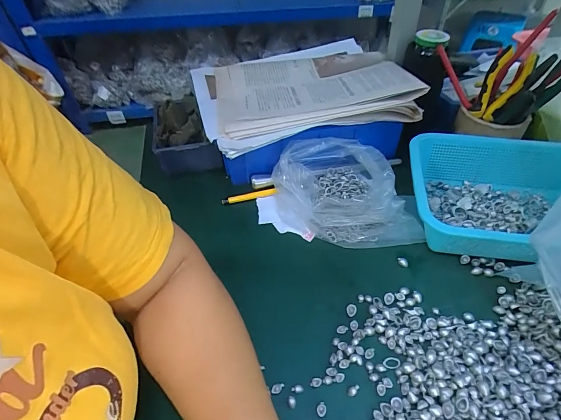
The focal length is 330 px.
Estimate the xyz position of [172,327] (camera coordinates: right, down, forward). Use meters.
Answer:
(-0.082, 0.091, 0.267)

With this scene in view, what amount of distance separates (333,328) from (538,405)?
0.612 ft

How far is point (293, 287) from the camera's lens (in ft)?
1.265

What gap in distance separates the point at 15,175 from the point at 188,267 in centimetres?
13.3

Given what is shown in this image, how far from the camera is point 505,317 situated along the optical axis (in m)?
0.335

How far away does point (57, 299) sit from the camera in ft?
0.614

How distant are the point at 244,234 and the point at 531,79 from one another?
0.450 meters

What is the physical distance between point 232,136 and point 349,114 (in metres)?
0.159

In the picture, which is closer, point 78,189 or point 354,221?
point 78,189

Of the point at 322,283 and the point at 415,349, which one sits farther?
the point at 322,283

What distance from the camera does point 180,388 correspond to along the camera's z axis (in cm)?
25.7

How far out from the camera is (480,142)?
44.9 cm

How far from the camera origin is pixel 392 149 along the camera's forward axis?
19.88 inches

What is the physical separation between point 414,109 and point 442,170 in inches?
3.92

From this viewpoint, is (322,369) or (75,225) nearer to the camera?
(75,225)

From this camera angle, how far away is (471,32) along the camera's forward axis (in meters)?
1.473

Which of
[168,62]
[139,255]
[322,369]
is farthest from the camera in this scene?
[168,62]

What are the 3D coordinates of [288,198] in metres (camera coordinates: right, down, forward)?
(0.012, -0.015, 0.453)

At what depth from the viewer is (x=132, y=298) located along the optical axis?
269 mm

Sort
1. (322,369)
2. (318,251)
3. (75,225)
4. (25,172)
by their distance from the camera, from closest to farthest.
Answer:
(25,172) < (75,225) < (322,369) < (318,251)

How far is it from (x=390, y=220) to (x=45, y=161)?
0.364 meters

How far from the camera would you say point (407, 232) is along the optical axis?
427 mm

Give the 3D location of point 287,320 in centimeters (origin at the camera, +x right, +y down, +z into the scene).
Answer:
(0.9, 11.8, 35.8)
